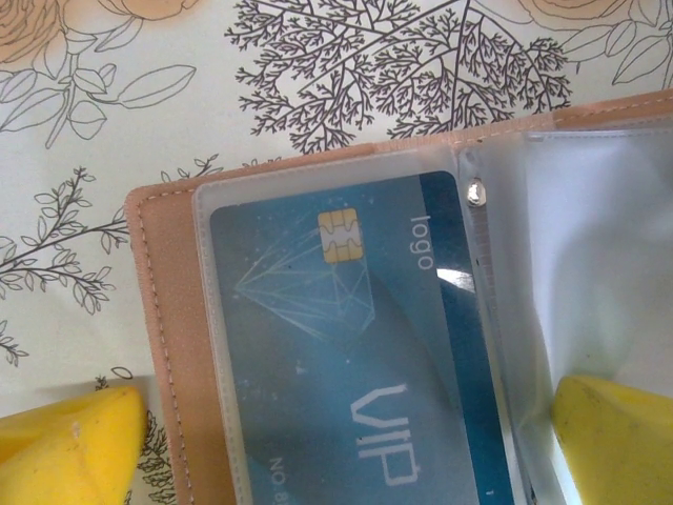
* **the thin leaf near (x=155, y=86) maximum length:** 2 cm.
